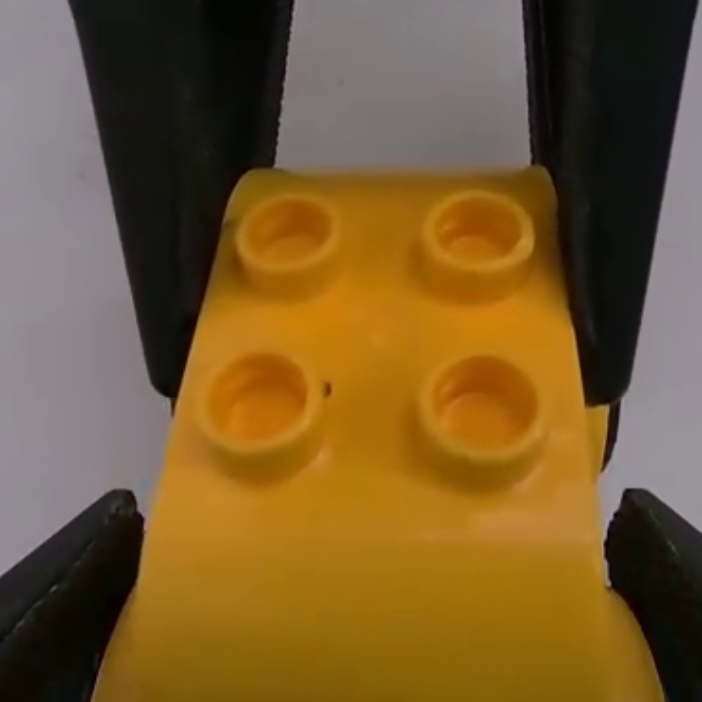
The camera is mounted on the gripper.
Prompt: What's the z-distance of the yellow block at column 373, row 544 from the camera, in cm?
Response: 5.6 cm.

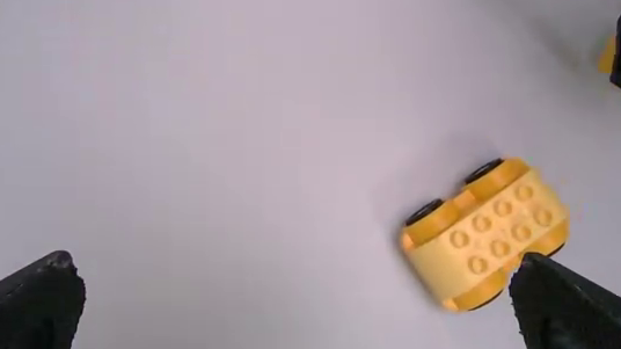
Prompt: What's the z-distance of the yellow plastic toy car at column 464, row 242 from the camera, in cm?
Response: 24.7 cm.

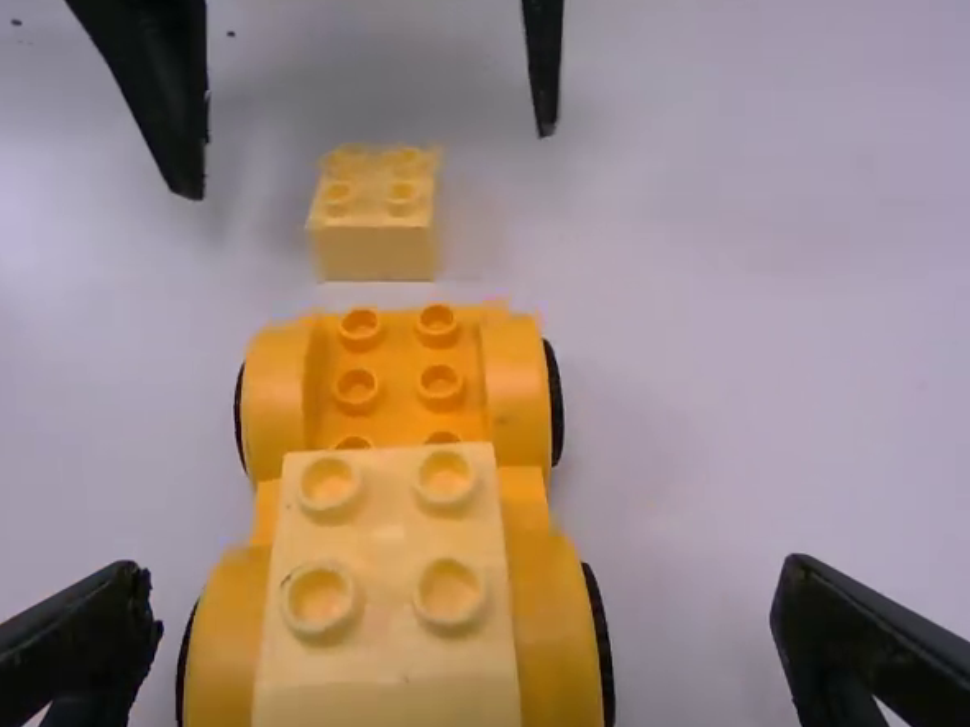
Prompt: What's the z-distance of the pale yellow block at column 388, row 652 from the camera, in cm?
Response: 7.8 cm.

